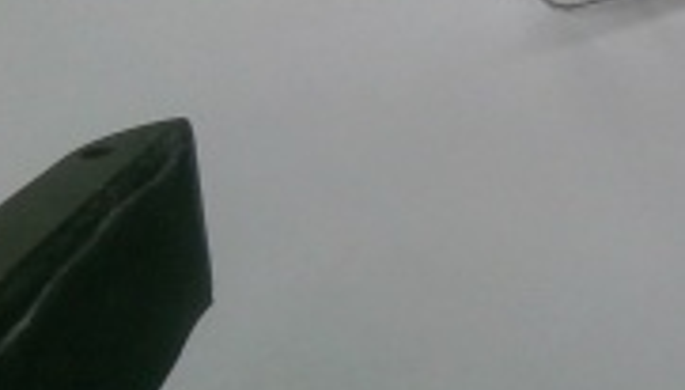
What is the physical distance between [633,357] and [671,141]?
0.093m

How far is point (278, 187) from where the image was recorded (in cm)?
26.5

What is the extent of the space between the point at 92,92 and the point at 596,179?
18.0 centimetres

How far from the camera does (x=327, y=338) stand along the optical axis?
21.8 cm

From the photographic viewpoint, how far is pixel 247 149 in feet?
0.919

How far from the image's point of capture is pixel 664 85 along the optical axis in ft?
0.945

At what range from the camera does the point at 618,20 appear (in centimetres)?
32.6

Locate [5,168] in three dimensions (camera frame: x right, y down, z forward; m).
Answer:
(-0.103, -0.010, 0.283)

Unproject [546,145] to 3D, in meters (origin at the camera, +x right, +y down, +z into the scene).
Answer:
(0.068, -0.016, 0.268)

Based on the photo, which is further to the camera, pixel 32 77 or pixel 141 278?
pixel 32 77

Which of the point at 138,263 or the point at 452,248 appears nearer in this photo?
the point at 138,263

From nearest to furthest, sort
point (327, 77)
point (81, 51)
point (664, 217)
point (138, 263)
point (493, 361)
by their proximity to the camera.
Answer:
1. point (138, 263)
2. point (493, 361)
3. point (664, 217)
4. point (327, 77)
5. point (81, 51)

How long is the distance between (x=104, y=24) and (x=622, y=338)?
0.243 m

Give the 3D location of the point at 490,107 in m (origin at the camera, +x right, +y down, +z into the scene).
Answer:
(0.052, -0.030, 0.286)

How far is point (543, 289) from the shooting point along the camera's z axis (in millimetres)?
222

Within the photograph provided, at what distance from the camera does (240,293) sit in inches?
9.18

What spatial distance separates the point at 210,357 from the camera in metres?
0.218

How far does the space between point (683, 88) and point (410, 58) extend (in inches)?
4.09

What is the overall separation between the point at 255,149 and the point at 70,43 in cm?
10.7

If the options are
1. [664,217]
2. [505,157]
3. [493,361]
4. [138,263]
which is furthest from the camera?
[505,157]

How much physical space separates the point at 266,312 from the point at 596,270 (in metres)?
0.089

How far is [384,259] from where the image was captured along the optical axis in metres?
0.237

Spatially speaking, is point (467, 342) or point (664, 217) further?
point (664, 217)
